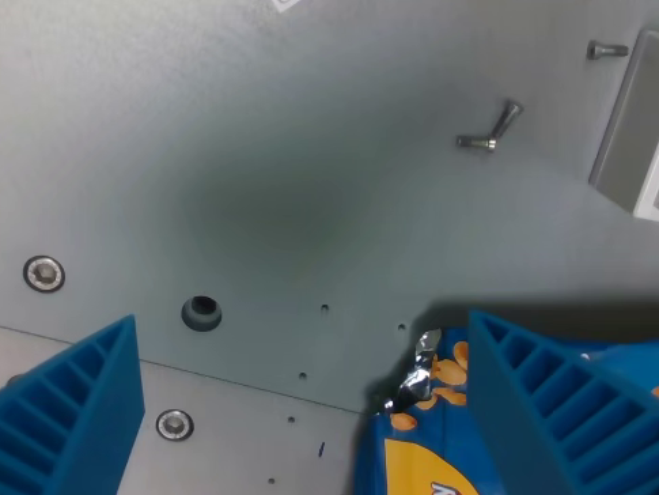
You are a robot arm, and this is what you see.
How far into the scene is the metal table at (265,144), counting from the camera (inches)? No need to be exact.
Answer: 13 inches
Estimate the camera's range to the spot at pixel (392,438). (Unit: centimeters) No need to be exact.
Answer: 36 centimeters
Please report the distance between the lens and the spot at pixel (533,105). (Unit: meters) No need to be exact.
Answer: 0.34 meters
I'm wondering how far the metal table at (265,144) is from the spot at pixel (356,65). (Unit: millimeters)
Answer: 48 millimeters
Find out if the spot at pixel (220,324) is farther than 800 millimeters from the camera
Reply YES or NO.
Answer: NO
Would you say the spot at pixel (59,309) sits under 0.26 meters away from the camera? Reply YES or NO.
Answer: NO
